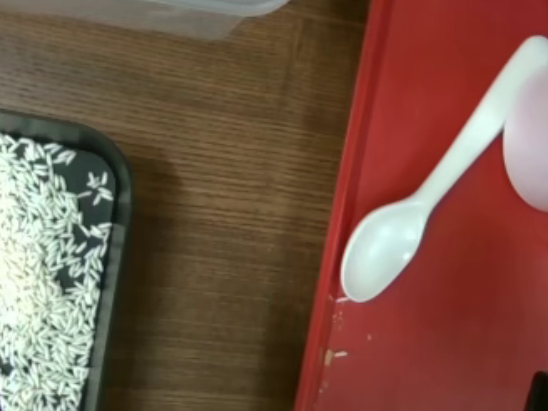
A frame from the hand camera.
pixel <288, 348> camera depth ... 27 centimeters
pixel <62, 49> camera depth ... 24 centimeters
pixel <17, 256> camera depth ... 23 centimeters
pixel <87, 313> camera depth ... 24 centimeters
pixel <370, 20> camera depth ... 26 centimeters
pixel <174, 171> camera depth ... 25 centimeters
